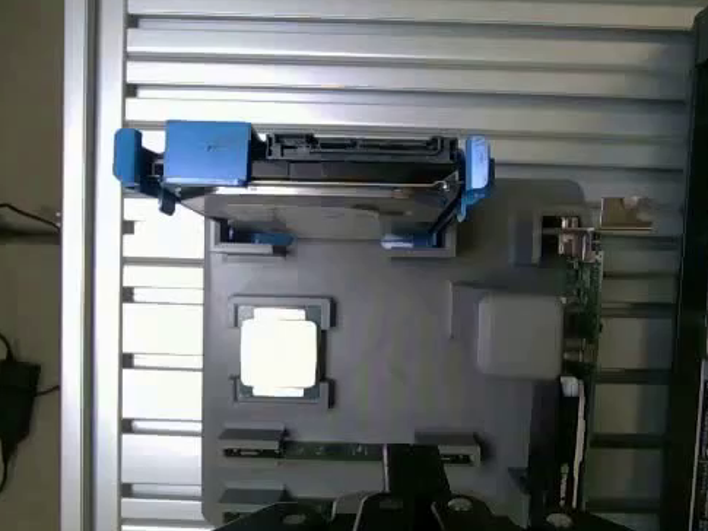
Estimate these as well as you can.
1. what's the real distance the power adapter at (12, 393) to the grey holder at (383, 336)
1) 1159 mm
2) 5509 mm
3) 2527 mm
1) 1159 mm
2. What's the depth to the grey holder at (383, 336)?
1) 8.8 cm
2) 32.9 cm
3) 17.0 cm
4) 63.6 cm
2) 32.9 cm
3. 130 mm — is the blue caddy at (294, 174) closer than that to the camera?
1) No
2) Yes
1) No
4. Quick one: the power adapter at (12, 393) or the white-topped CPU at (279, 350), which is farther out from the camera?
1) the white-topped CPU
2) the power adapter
2) the power adapter
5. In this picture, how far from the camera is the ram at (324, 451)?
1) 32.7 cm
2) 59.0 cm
1) 32.7 cm
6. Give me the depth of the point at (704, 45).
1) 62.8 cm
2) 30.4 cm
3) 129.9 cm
2) 30.4 cm
